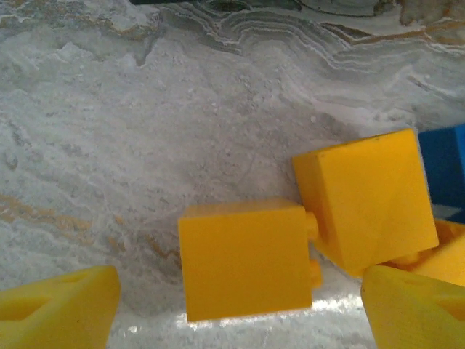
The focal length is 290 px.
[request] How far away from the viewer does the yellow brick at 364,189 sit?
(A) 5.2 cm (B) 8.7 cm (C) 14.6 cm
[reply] (B) 8.7 cm
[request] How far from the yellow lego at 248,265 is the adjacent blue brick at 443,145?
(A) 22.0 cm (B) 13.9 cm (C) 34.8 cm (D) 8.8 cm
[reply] (D) 8.8 cm
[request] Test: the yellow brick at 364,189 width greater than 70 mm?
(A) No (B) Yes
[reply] (A) No
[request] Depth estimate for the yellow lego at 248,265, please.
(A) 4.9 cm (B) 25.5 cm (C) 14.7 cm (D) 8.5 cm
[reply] (D) 8.5 cm
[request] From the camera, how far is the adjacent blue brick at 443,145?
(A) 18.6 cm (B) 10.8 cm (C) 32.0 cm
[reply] (B) 10.8 cm
